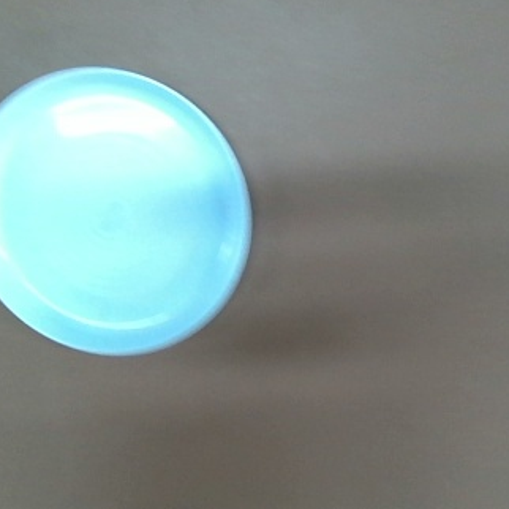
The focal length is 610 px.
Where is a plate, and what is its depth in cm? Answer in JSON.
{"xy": [108, 203], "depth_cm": 41.0}
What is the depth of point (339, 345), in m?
0.439
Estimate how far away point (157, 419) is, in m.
0.460
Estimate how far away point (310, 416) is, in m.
0.456
